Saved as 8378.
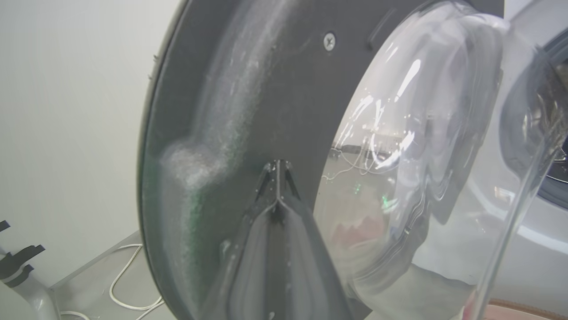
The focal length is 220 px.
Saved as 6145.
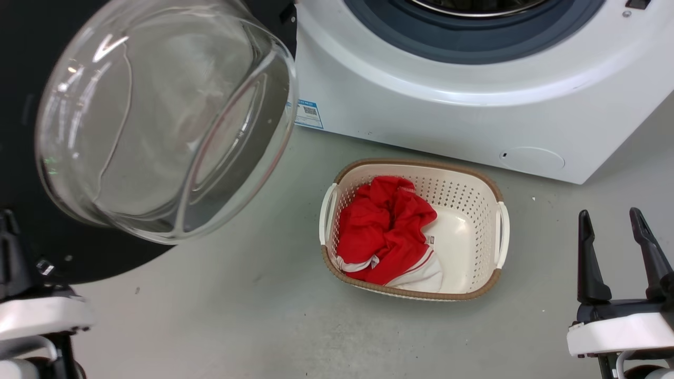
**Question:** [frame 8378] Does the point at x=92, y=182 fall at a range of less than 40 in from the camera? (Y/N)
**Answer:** Y

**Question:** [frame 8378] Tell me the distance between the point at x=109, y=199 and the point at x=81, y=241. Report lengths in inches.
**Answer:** 6.4

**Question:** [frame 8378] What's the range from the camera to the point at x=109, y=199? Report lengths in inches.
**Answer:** 28.2

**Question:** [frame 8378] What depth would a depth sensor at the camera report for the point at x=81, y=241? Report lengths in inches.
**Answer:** 27.1

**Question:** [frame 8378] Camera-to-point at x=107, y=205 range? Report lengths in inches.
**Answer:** 28.3

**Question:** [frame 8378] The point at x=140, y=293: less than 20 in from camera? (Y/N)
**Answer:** N

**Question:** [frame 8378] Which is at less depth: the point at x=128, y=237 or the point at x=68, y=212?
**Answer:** point at x=68, y=212

